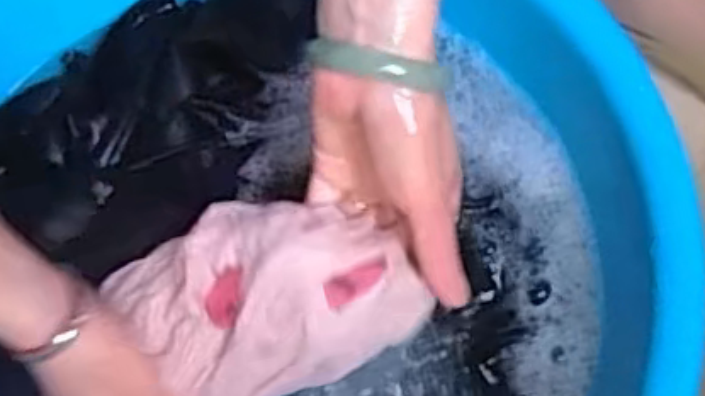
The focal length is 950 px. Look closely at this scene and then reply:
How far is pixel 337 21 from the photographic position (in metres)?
0.41

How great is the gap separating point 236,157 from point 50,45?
0.15m

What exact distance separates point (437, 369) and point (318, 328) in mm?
127

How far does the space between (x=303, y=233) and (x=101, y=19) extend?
26.3 centimetres

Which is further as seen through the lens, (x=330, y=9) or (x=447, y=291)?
(x=447, y=291)

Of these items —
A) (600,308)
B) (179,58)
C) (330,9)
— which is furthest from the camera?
(179,58)

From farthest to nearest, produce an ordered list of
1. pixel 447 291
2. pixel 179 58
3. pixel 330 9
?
pixel 179 58
pixel 447 291
pixel 330 9

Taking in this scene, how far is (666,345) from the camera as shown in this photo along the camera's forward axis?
1.526 feet

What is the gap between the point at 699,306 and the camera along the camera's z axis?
0.47 metres

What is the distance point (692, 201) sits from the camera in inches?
18.92

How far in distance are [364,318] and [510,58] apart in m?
0.22

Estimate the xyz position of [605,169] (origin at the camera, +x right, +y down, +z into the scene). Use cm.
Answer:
(15.2, -1.7, 56.6)

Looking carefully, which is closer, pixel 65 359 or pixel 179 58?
pixel 65 359

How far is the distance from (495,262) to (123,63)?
268 mm

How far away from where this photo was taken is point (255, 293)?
1.509ft

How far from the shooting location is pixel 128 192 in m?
0.57

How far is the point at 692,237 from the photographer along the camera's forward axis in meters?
0.48

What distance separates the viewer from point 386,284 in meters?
0.46

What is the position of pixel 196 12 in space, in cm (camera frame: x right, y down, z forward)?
(-10.2, -12.1, 62.7)

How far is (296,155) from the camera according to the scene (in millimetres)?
605

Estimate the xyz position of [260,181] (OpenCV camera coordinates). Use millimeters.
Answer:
(-57, -11, 596)

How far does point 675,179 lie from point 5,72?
416mm

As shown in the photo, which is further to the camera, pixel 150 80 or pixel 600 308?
pixel 150 80
